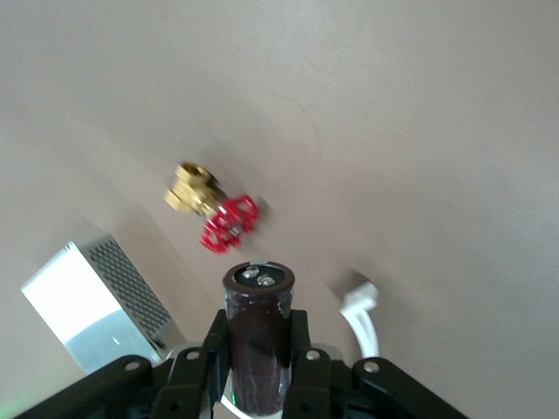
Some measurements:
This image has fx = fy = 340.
### What distance is the dark brown capacitor at column 258, row 288 from the camera at?
About 0.132 metres.

### Which is further off, the red handle at column 224, row 228 or point column 263, row 291?
The red handle at column 224, row 228.

### Tell me the depth offset from point column 416, row 56 to point column 204, row 81.
About 0.043 metres.

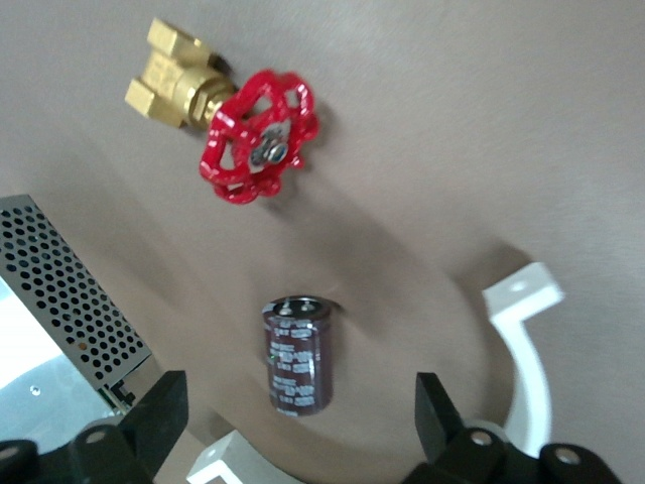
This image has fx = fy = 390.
### What distance is point column 484, row 121 from the camera at?
About 0.150 metres.

### Which is further off, the red-handled valve at column 256, row 137 or point column 448, row 326?
Point column 448, row 326.

